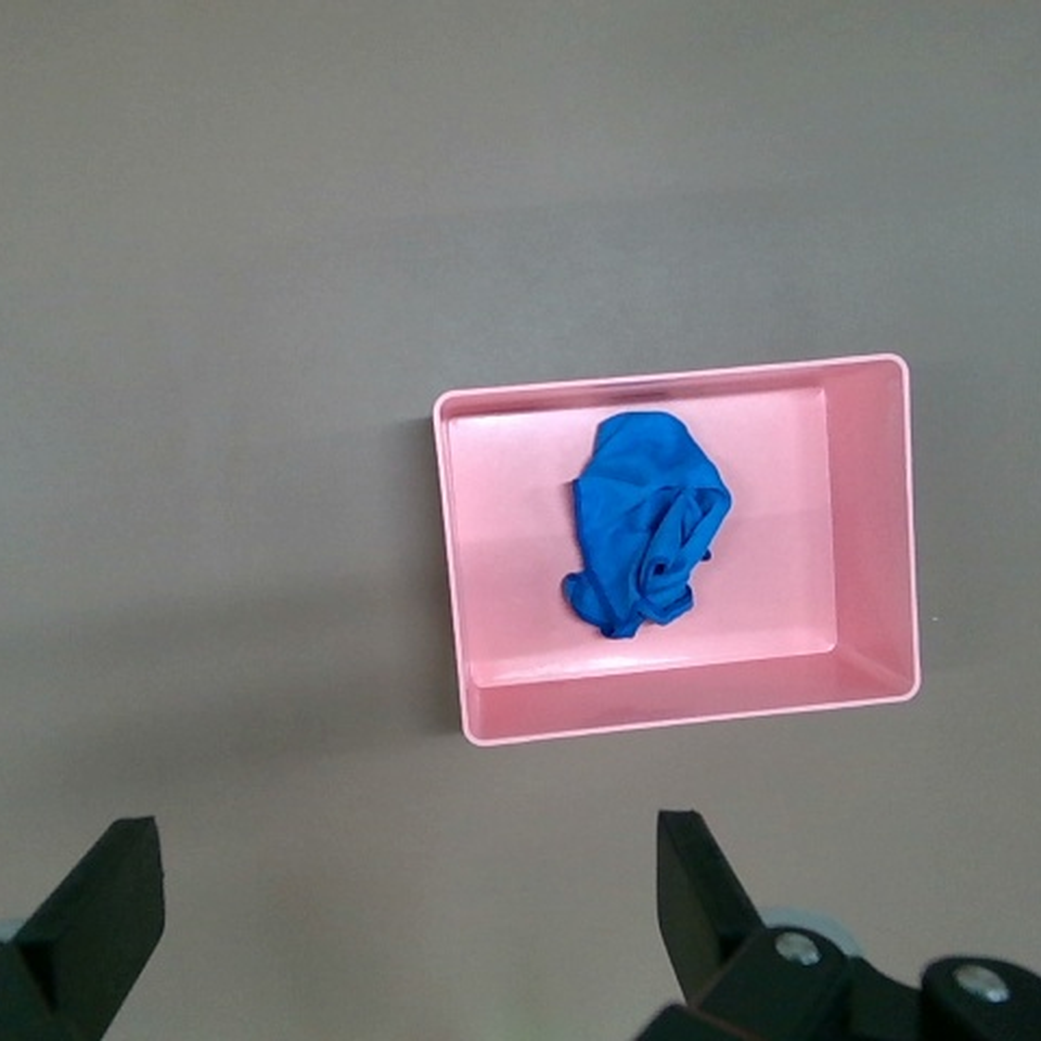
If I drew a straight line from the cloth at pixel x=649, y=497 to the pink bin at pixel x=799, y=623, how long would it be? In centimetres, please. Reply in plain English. Between the cloth at pixel x=649, y=497 and the pink bin at pixel x=799, y=623, the distance is 17.6 centimetres.
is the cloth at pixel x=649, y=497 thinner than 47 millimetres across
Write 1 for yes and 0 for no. 0
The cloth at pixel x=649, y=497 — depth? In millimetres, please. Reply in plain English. Measured from the camera, the cloth at pixel x=649, y=497 is 618 millimetres away.
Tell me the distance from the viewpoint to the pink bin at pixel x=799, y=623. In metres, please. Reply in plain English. In this image, the depth of the pink bin at pixel x=799, y=623 is roughly 0.674 metres.
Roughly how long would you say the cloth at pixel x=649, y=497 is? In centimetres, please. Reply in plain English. At its longest, the cloth at pixel x=649, y=497 measures roughly 16.8 centimetres.
